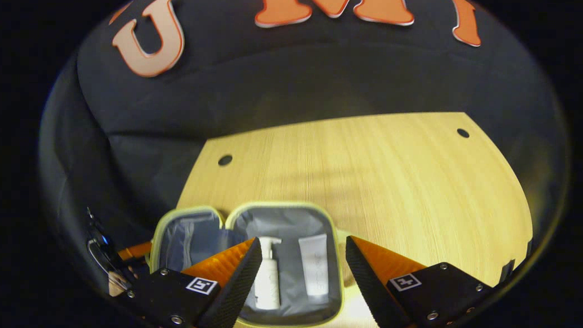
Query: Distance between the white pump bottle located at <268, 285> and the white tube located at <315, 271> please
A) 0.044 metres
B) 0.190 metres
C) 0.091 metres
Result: C) 0.091 metres
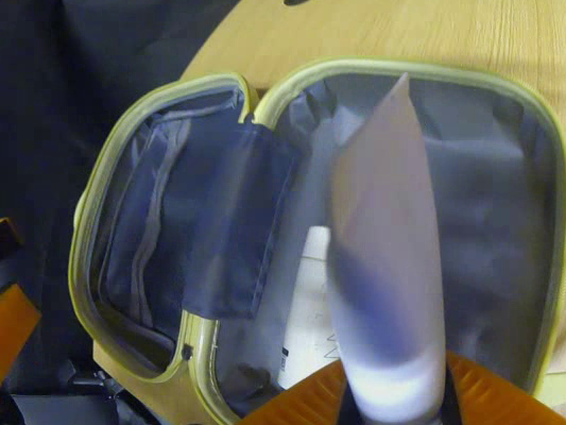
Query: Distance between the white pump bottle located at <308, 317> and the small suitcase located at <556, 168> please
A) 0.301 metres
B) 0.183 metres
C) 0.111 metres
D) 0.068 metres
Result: B) 0.183 metres
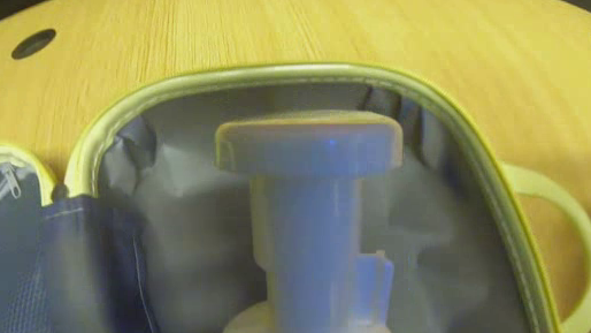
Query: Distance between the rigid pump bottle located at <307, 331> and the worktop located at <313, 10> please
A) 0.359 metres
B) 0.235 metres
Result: A) 0.359 metres
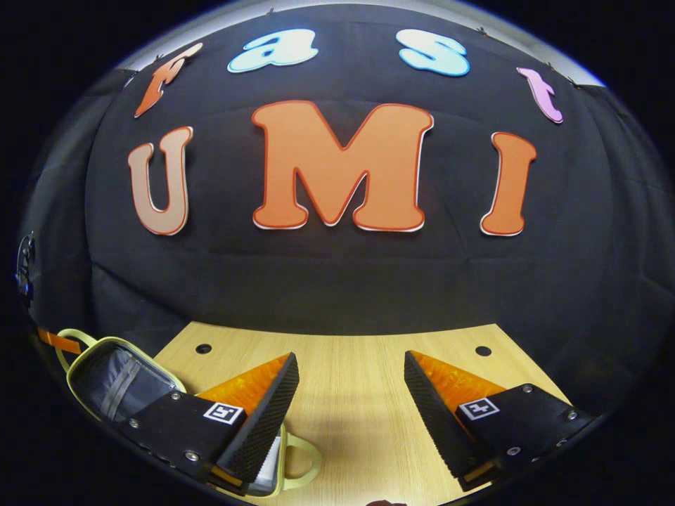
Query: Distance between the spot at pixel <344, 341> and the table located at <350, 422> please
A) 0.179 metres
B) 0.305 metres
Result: B) 0.305 metres
